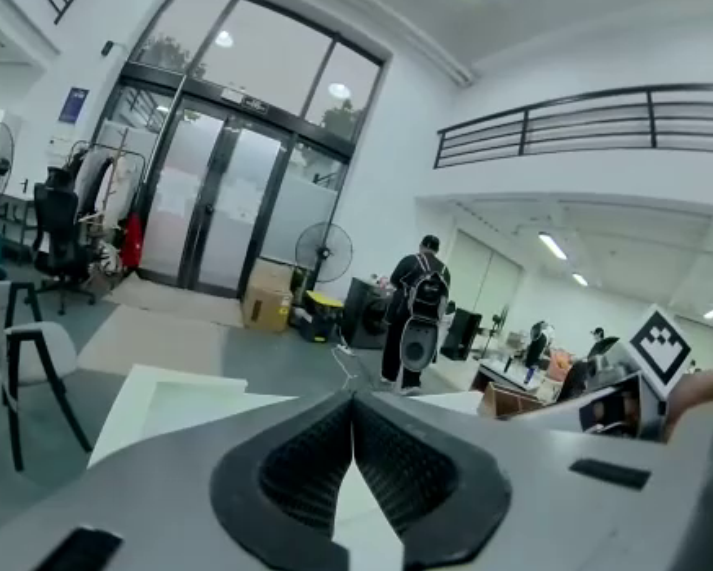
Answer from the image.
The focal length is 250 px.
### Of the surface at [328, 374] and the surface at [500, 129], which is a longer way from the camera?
the surface at [500, 129]

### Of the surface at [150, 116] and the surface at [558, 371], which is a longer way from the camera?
the surface at [558, 371]

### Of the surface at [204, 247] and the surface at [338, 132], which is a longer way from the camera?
the surface at [338, 132]

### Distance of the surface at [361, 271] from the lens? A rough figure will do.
roughly 3.8 metres

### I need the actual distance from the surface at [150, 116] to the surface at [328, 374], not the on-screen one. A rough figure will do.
roughly 3.9 metres

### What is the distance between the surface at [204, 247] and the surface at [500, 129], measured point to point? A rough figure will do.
roughly 4.4 metres

